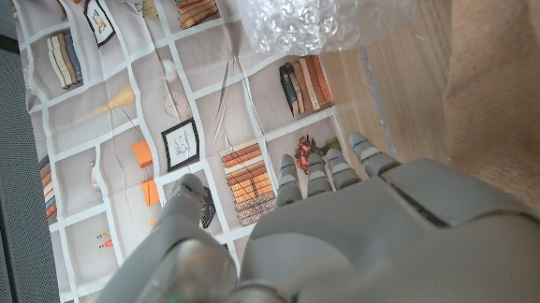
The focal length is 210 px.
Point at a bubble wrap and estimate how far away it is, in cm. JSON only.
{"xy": [316, 8], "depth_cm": 10.3}
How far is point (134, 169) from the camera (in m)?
0.57
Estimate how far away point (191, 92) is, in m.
0.56
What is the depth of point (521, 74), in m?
0.09
